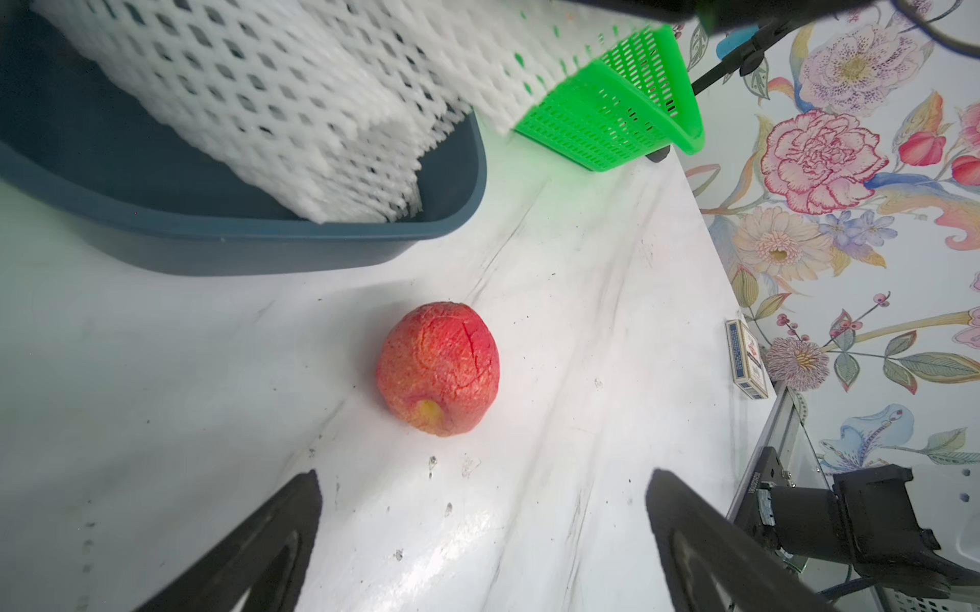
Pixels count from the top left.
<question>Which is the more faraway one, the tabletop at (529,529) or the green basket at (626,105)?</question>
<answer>green basket</answer>
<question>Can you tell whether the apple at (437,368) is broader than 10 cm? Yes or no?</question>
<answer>No</answer>
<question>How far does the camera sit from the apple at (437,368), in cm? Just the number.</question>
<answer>13.0</answer>
